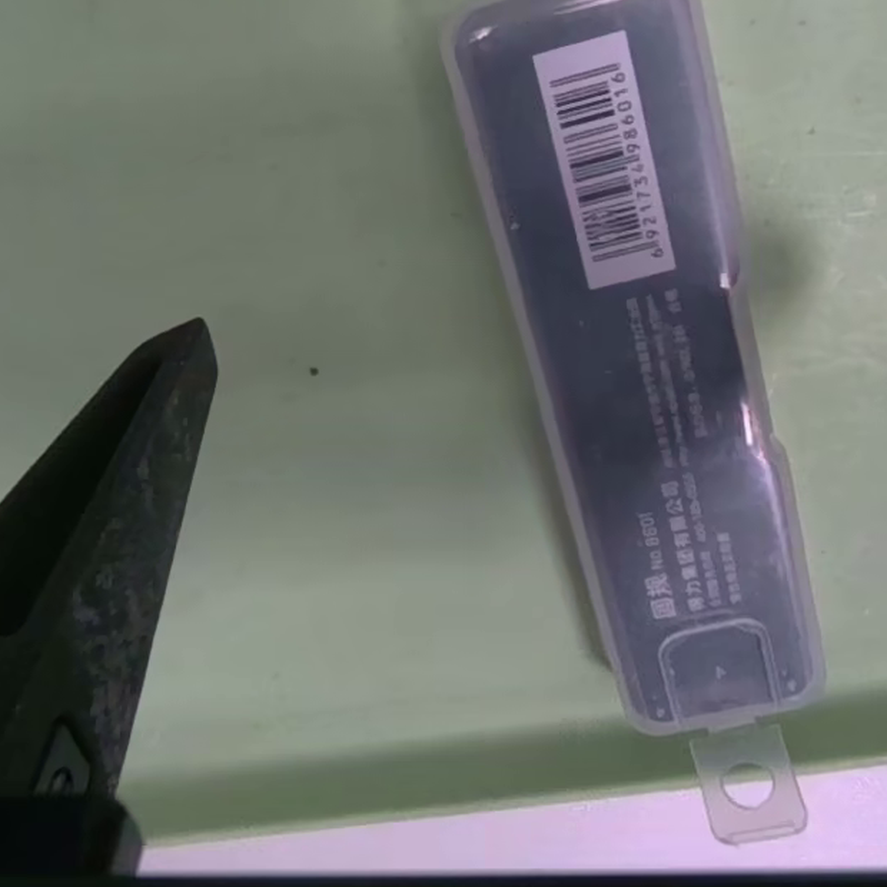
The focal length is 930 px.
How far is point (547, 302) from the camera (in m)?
0.137
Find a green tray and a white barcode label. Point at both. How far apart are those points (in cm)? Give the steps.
Green tray: pixel (36, 106), depth: about 14.4 cm
White barcode label: pixel (582, 70), depth: about 12.7 cm
Offset across the image: about 8.4 cm
Depth offset = 14.4 - 12.7 = 1.7 cm
Total distance = sqrt(offset across the image^2 + depth offset^2) = sqrt(8.4^2 + 1.7^2) = 8.6 cm
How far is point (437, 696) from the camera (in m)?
0.179
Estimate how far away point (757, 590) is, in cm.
15.2
